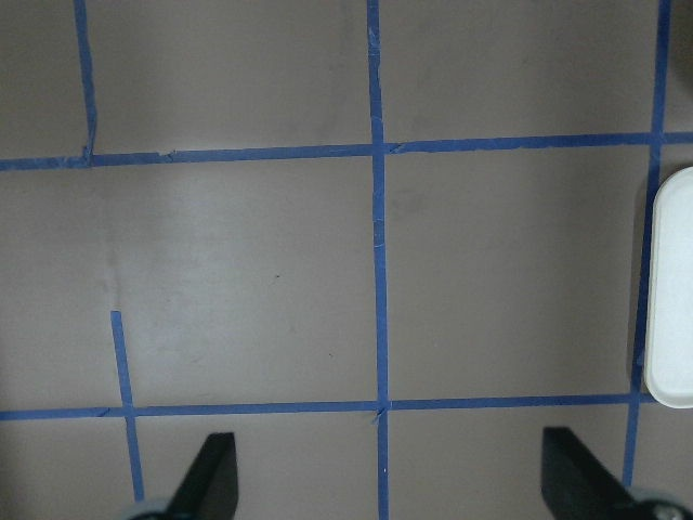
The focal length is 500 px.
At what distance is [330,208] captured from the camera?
44.7cm

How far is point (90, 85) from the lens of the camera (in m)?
0.427

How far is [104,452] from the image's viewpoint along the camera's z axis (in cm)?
49.9

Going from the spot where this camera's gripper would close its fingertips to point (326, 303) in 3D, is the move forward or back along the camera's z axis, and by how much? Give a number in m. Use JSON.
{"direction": "forward", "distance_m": 0.305}

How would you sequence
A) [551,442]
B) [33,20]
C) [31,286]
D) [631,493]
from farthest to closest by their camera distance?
[631,493] > [31,286] > [33,20] > [551,442]

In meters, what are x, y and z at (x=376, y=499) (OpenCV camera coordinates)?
(0.028, 0.241, 0.506)

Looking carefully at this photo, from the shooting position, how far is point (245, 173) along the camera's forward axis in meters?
0.442

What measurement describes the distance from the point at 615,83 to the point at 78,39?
1.484 ft

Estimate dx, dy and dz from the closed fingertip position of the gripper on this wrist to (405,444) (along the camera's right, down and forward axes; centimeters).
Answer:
(4.4, 12.3, 33.3)

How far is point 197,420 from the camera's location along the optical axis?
1.610 ft

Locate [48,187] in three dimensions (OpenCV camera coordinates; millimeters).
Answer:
(-266, -64, 445)

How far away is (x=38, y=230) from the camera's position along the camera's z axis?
45.3cm

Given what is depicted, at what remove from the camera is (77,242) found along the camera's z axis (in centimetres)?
45.5

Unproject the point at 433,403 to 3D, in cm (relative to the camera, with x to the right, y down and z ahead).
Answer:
(8.1, 13.8, 48.3)

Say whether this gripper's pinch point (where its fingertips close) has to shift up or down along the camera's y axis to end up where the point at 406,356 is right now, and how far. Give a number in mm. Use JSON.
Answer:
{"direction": "down", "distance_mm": 34}

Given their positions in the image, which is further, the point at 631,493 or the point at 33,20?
the point at 631,493

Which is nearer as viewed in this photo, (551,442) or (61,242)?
(551,442)

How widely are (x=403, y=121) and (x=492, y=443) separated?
0.317 meters

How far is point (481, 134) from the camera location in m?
0.432

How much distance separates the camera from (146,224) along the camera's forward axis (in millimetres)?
451

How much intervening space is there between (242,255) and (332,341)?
4.58 inches

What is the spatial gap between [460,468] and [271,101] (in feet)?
1.279

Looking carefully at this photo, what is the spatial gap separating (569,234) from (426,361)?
17.3 cm

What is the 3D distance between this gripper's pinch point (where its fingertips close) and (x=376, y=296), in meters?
0.304

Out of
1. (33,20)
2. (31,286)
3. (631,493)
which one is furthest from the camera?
(631,493)

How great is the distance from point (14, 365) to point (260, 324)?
0.793ft

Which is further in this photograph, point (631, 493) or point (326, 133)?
point (631, 493)
